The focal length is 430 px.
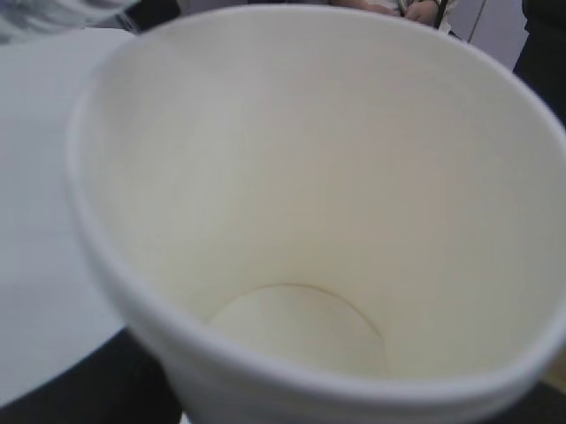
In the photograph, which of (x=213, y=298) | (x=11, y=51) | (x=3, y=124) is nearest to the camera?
(x=213, y=298)

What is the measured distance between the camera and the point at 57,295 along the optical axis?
0.270 m

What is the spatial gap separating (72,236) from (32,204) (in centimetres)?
5.0

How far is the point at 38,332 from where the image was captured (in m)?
0.250

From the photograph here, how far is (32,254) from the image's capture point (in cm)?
29.2

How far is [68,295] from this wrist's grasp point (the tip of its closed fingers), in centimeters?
20.4

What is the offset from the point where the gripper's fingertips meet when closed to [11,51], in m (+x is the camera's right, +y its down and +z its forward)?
(-0.320, -0.202, 0.392)

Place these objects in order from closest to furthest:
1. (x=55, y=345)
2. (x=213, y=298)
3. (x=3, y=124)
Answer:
1. (x=213, y=298)
2. (x=55, y=345)
3. (x=3, y=124)

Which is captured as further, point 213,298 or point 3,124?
point 3,124

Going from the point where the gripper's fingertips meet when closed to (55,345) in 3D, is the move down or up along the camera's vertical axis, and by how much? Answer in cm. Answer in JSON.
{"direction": "down", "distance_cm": 5.1}

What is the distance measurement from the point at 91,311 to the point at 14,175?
15.8cm

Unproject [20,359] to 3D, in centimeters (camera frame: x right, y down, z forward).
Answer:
(-14.2, 8.7, 23.7)

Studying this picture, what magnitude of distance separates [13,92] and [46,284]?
268mm

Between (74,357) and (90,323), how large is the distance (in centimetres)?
2.1

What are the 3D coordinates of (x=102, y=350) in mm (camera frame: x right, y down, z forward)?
(-35, 29, 84)

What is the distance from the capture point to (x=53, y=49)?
0.531 metres

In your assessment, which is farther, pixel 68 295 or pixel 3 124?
pixel 3 124

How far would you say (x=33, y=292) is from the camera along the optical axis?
0.269m

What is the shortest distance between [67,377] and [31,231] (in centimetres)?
27.1

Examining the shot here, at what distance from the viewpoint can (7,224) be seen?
1.013ft

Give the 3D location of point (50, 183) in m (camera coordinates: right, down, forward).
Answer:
(-0.185, -0.011, 0.349)

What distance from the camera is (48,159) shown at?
0.371m

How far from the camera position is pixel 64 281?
0.912 ft

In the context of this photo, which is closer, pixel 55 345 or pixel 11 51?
pixel 55 345

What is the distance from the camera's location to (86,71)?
1.629ft

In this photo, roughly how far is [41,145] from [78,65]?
0.531 ft
